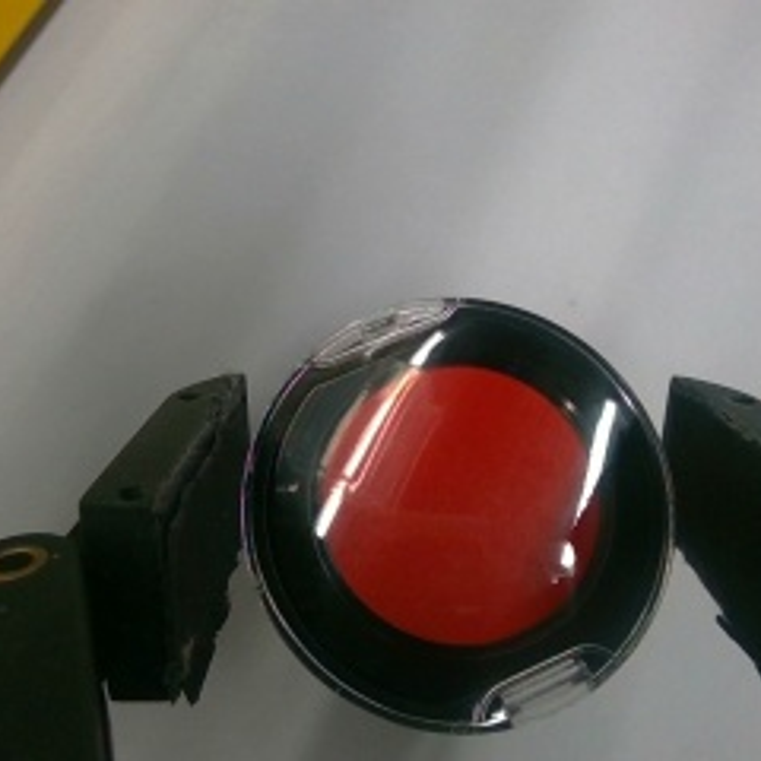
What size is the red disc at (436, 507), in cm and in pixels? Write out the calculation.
Physical size ≈ 3.4 cm
Edges: (318, 507), (597, 507)
Size in pixels = 597 − 318 = 279 px
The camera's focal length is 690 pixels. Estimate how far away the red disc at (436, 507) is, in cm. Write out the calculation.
Depth = focal length × physical size / size in pixels = 690 × 3.4 / 279 = 8.4 cm
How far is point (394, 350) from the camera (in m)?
0.09
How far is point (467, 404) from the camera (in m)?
0.09
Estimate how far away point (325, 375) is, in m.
0.09
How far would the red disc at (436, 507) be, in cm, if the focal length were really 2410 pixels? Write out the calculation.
Depth = focal length × physical size / size in pixels = 2410 × 3.4 / 279 = 29.4 cm
